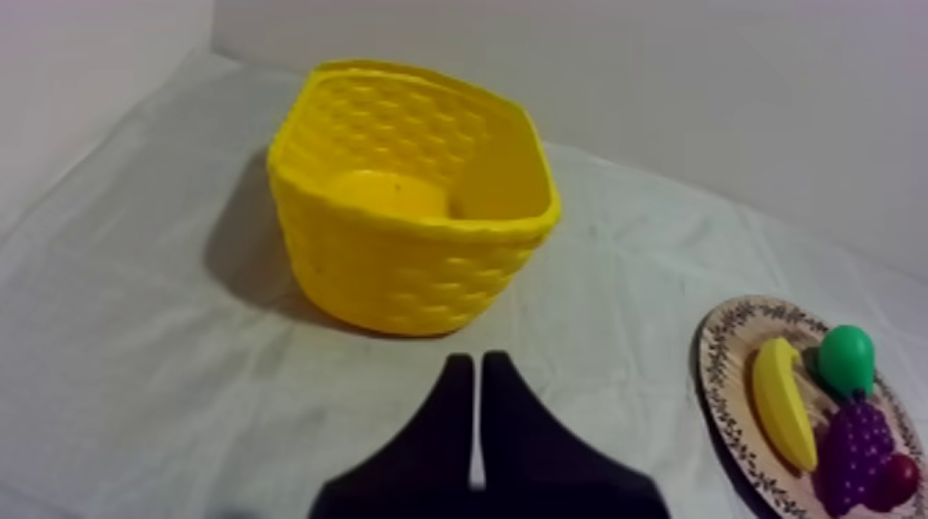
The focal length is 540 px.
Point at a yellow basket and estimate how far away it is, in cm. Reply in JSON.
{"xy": [413, 184], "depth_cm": 51.6}
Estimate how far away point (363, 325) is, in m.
0.358
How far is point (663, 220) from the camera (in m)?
0.624
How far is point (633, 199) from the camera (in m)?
0.640
